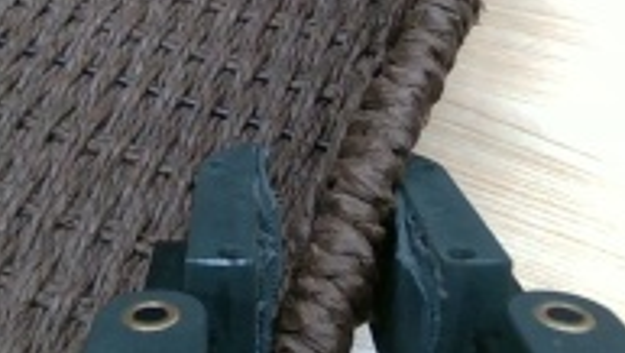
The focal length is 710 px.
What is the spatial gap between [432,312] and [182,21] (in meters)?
0.19

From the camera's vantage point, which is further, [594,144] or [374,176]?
[594,144]

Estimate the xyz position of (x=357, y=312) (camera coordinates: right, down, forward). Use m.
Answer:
(0.005, 0.017, 0.088)

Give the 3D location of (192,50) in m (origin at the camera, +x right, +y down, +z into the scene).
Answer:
(-0.041, -0.043, 0.236)

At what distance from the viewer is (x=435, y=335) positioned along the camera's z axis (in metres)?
0.08

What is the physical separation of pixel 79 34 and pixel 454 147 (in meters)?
0.13

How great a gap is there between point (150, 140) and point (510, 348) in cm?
16.4

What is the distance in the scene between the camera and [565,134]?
243mm

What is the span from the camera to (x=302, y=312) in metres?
0.08

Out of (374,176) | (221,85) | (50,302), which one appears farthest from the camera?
(221,85)

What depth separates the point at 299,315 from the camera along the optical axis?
0.276 feet

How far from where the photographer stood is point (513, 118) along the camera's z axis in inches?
9.68

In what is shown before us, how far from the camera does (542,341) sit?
68 mm

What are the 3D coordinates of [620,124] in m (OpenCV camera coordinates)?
(0.104, -0.018, 0.247)

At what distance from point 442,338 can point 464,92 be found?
18.2 cm

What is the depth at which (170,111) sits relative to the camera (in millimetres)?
222

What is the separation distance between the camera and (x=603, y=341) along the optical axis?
0.07 metres

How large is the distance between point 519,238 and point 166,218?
0.351ft

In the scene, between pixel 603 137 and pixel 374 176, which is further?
pixel 603 137

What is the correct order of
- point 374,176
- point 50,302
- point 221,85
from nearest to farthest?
point 374,176 → point 50,302 → point 221,85

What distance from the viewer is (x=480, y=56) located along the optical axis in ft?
0.85
